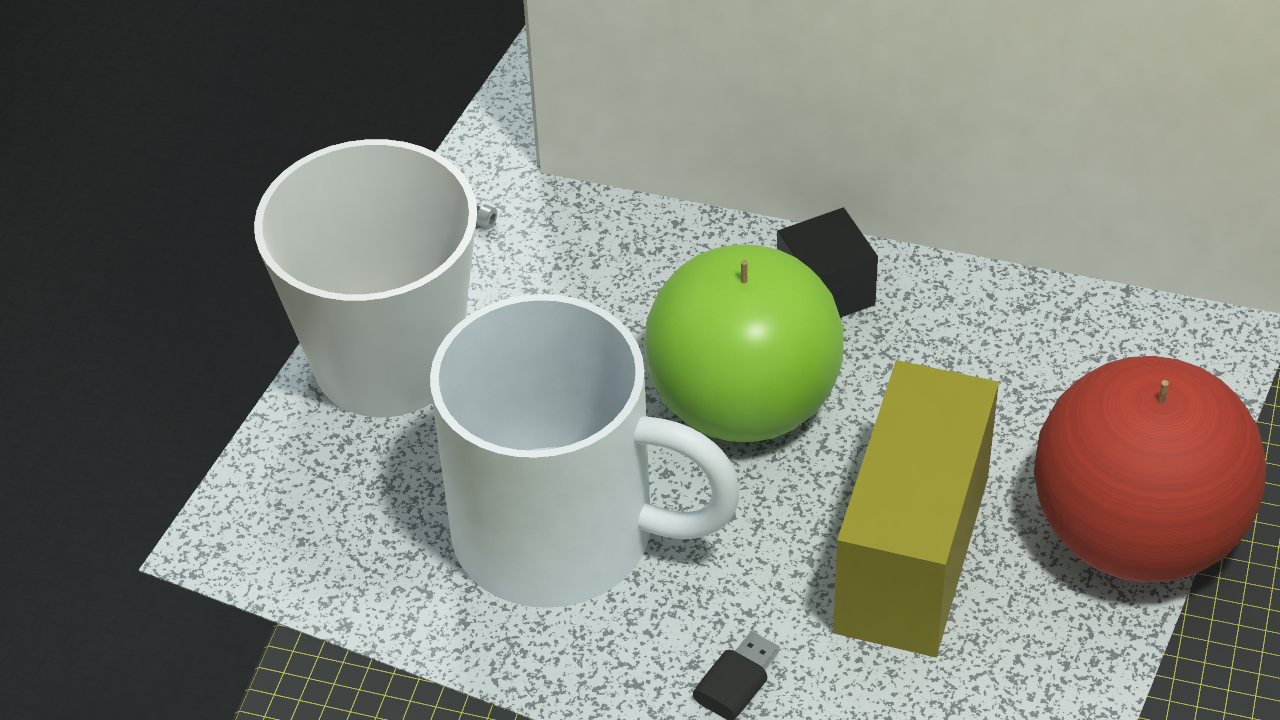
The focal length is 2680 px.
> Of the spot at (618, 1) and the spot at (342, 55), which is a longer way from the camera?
The spot at (342, 55)
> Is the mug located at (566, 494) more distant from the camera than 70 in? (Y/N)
N
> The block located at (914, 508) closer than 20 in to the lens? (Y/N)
N
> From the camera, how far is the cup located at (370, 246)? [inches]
41.6 in
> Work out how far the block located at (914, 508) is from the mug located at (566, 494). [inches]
4.8 in
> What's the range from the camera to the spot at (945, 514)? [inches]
36.7 in
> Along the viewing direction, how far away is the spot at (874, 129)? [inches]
41.4 in
